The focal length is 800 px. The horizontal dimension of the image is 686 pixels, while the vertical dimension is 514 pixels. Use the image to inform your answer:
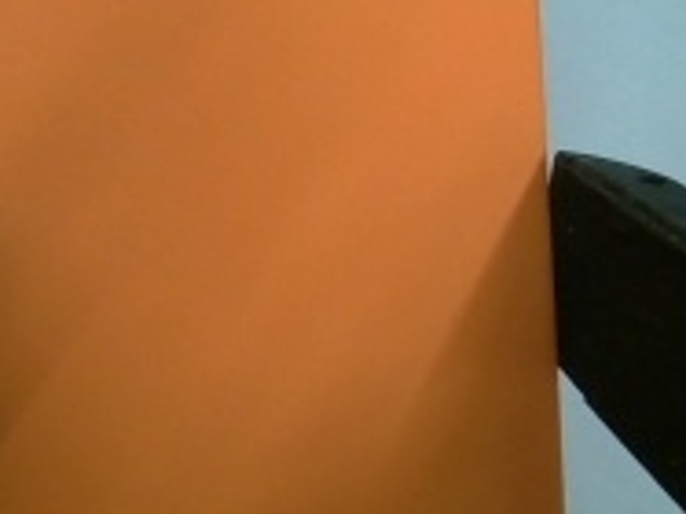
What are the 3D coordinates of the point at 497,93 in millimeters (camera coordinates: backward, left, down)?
(-95, -17, -19)

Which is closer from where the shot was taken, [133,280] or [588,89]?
[133,280]

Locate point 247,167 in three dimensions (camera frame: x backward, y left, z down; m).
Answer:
(-0.085, 0.010, -0.010)

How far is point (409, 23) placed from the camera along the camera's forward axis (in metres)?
0.093

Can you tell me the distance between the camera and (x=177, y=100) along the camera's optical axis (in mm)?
85

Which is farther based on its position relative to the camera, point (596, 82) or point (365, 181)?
point (596, 82)

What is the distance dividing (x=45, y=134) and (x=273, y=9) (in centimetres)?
2.9

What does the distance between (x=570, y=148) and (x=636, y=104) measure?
2.1 cm

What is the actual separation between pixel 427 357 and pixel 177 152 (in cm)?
3.4

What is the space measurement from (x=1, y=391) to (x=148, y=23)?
4.3cm

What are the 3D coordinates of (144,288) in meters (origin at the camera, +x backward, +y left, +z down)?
(-0.080, 0.020, 0.003)

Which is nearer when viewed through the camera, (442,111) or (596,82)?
(442,111)

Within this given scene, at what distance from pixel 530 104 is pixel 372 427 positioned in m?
0.041

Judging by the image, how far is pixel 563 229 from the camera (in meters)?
0.094

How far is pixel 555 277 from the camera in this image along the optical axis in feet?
0.316

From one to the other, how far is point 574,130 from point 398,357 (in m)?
0.128

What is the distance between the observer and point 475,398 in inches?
3.48

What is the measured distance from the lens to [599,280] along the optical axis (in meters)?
0.090

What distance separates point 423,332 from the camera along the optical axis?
0.087m

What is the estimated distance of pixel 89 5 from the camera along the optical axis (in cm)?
8.5

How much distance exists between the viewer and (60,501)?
0.075 metres
